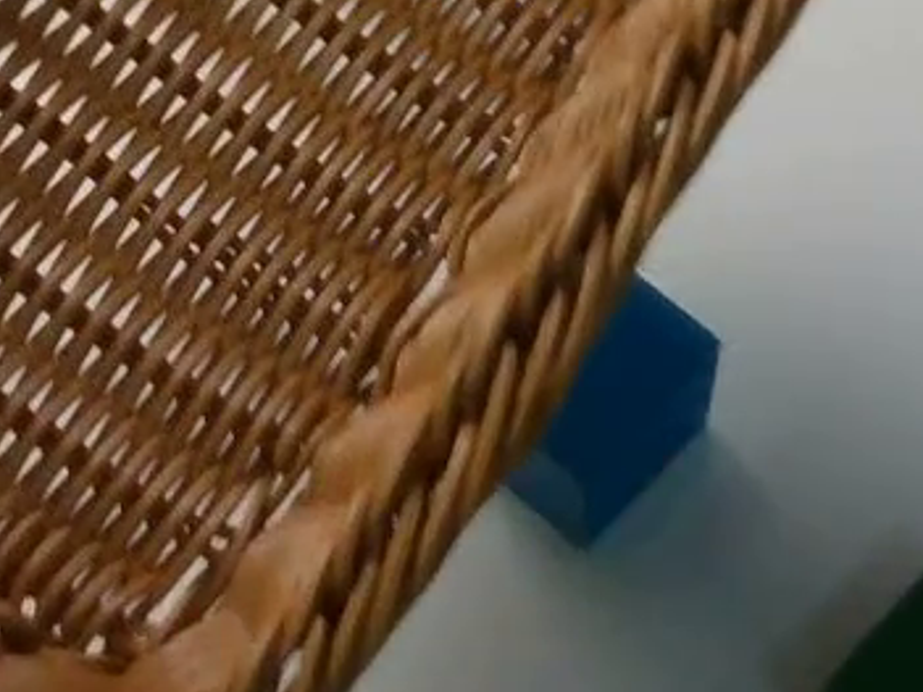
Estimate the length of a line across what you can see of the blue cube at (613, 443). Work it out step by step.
Real size ≈ 6.6 cm
Edge pixels: (558, 532), (694, 316)
Size in pixels = √((694 - 558)² + (532 - 316)²) = 255 px
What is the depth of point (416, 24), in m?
0.318
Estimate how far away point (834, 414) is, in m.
0.422
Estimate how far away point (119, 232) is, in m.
0.308
